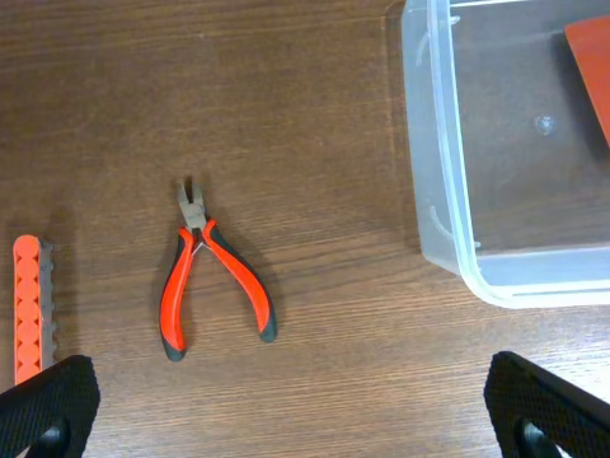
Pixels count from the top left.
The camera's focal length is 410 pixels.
To bring the tool in line with the container at pixel (x=557, y=234), nudge it right.
The estimated depth of the container at pixel (x=557, y=234) from the camera is 10 inches.
